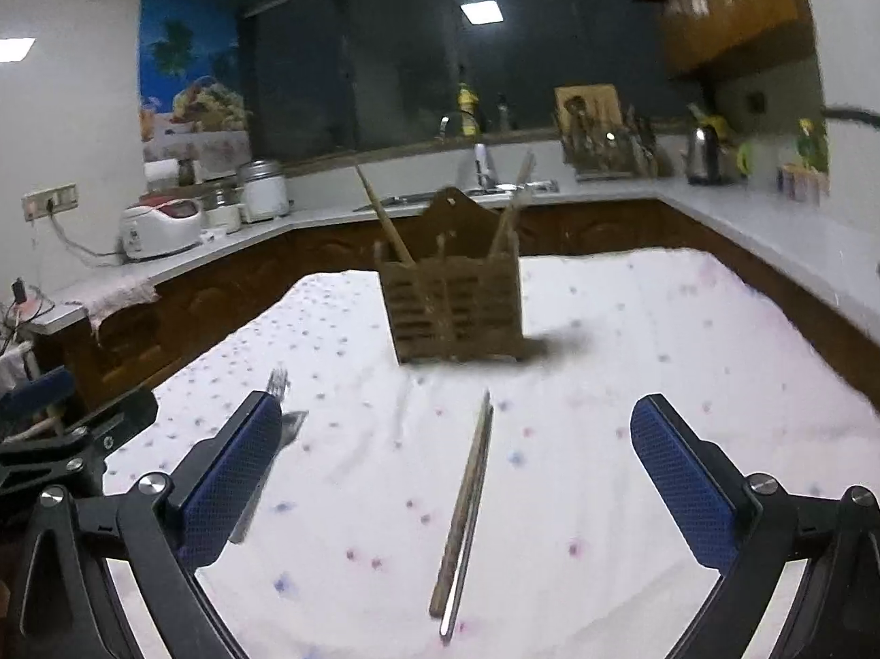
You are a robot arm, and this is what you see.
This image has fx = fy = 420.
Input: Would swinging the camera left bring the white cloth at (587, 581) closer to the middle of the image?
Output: No.
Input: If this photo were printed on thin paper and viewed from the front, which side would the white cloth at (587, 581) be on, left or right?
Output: Right.
